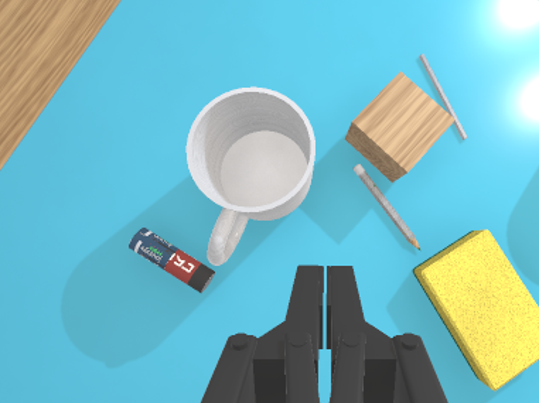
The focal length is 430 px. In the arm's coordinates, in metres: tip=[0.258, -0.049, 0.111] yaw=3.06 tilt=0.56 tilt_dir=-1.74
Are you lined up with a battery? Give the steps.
Battery: at (171, 259)
Where the gripper would land: (311, 261)
Error right in the image ≈ -0.104 m
Error up in the image ≈ 0.003 m
Image right, in the arm's axes = (cos(yaw), sin(yaw)) = (cos(3.06), sin(3.06)) = (-0.997, 0.082)
Image up, in the arm's axes = (-sin(yaw), cos(yaw)) = (-0.082, -0.997)
Move = error right × image right + error up × image up = -0.104 × (-0.997, 0.082) + 0.003 × (-0.082, -0.997) = (0.103, -0.012) m
Goal = tip + move = (0.258, -0.049) + (0.103, -0.012) = (0.361, -0.061) m
Length of the move = √(0.103² + (-0.012)²) = 0.104 m
Lined up (within 0.02 m)? 0.104 ≥ 0.02, so no
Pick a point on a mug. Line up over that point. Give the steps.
Mug: at (249, 160)
Where the gripper would land: (311, 261)
Error right in the image ≈ -0.051 m
Error up in the image ≈ 0.081 m
Image right, in the arm's axes = (cos(yaw), sin(yaw)) = (cos(3.06), sin(3.06)) = (-0.997, 0.082)
Image up, in the arm's axes = (-sin(yaw), cos(yaw)) = (-0.082, -0.997)
Move = error right × image right + error up × image up = -0.051 × (-0.997, 0.082) + 0.081 × (-0.082, -0.997) = (0.044, -0.085) m
Goal = tip + move = (0.258, -0.049) + (0.044, -0.085) = (0.302, -0.134) m
Length of the move = √(0.044² + (-0.085)²) = 0.096 m
Lined up to begin with (within 0.02 m)? 0.096 ≥ 0.02, so no
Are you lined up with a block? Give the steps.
Block: at (398, 127)
Where the gripper would land: (311, 261)
Error right in the image ≈ 0.061 m
Error up in the image ≈ 0.096 m
Image right, in the arm's axes = (cos(yaw), sin(yaw)) = (cos(3.06), sin(3.06)) = (-0.997, 0.082)
Image up, in the arm's axes = (-sin(yaw), cos(yaw)) = (-0.082, -0.997)
Move = error right × image right + error up × image up = 0.061 × (-0.997, 0.082) + 0.096 × (-0.082, -0.997) = (-0.069, -0.091) m
Goal = tip + move = (0.258, -0.049) + (-0.069, -0.091) = (0.189, -0.140) m
Length of the move = √((-0.069)² + (-0.091)²) = 0.114 m
Lined up (within 0.02 m)? 0.114 ≥ 0.02, so no
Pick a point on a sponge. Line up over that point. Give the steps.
Sponge: at (485, 308)
Where the gripper would land: (311, 261)
Error right in the image ≈ 0.127 m
Error up in the image ≈ -0.033 m
Image right, in the arm's axes = (cos(yaw), sin(yaw)) = (cos(3.06), sin(3.06)) = (-0.997, 0.082)
Image up, in the arm's axes = (-sin(yaw), cos(yaw)) = (-0.082, -0.997)
Move = error right × image right + error up × image up = 0.127 × (-0.997, 0.082) + (-0.033) × (-0.082, -0.997) = (-0.124, 0.043) m
Goal = tip + move = (0.258, -0.049) + (-0.124, 0.043) = (0.134, -0.006) m
Length of the move = √((-0.124)² + 0.043²) = 0.131 m
Lined up to begin with (within 0.02 m)? 0.131 ≥ 0.02, so no
